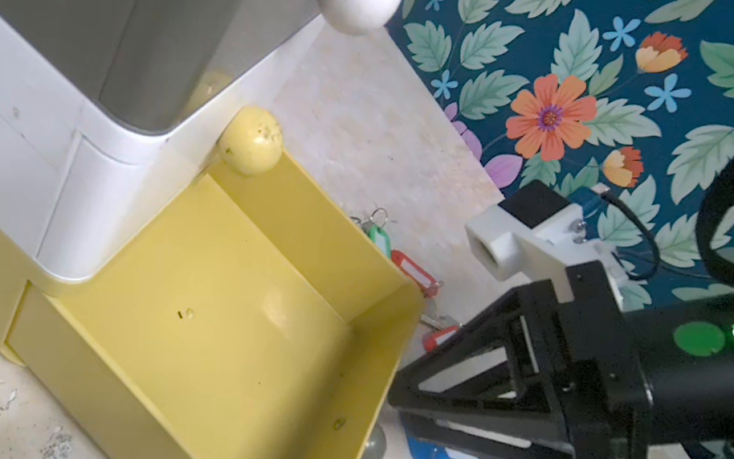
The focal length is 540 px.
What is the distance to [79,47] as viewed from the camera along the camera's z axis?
0.123 metres

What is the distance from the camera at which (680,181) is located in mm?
683

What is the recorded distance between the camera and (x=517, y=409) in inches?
10.03

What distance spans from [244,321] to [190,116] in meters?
0.180

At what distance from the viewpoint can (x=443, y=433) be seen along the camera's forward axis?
302mm

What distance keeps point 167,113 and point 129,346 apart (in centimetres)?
15.5

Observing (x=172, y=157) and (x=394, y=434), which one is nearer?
(x=172, y=157)

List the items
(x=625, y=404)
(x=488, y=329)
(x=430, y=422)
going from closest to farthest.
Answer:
(x=625, y=404) < (x=488, y=329) < (x=430, y=422)

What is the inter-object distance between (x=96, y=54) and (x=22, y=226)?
73mm

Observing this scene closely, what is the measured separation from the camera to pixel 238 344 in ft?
0.987

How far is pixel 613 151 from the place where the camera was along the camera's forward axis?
0.711 m

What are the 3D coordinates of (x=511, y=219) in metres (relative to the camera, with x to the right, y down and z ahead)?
(0.069, -0.003, 0.321)

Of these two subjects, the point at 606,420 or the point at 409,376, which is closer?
the point at 606,420

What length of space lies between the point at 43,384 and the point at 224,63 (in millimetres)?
167

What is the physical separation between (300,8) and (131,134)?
0.288 feet

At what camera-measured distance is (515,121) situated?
2.492 ft

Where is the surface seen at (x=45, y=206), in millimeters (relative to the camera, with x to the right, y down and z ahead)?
(-101, -8, 152)

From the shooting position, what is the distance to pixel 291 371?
0.318 meters

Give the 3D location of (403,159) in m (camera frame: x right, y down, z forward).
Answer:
(0.028, -0.064, 0.596)

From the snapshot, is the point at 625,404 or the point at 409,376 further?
the point at 409,376

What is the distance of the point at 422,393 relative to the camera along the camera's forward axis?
0.279 m

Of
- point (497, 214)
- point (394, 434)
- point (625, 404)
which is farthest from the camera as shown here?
point (394, 434)

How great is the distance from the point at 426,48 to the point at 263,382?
60.7 cm
